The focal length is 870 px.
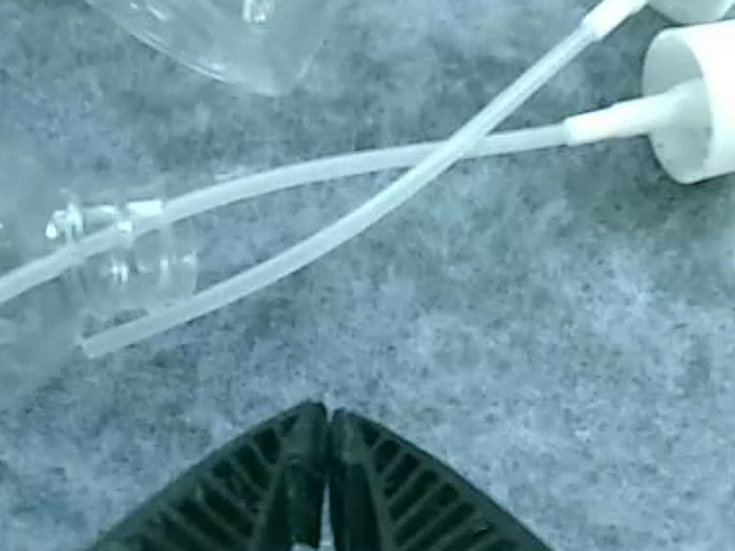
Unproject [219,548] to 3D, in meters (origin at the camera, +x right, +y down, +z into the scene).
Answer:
(-0.016, 0.030, 0.096)

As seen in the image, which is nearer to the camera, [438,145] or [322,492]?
[322,492]

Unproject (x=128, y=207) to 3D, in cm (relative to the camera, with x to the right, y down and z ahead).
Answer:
(-3.9, -1.1, 14.3)

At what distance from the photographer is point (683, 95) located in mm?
129

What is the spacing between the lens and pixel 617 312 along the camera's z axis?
0.14m

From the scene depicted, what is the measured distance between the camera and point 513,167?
14.2cm

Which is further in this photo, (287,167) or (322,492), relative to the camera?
(287,167)

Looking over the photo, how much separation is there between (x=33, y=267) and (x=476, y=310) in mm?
71

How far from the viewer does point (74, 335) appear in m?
0.14

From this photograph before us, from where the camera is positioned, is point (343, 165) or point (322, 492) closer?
point (322, 492)

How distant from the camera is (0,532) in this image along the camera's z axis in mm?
136

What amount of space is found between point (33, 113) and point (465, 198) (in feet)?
0.24

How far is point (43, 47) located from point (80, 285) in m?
0.04

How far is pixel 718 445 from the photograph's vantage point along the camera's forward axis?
13.5 cm

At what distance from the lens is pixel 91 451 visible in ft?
0.45

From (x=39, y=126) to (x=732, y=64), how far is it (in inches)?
4.28

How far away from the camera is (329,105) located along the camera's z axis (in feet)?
0.47

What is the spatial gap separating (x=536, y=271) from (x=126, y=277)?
0.216 ft

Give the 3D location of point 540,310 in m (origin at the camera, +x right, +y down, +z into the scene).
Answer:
(0.028, 0.006, 0.138)

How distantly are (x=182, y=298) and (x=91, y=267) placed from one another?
0.61 inches

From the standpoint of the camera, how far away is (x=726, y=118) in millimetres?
124
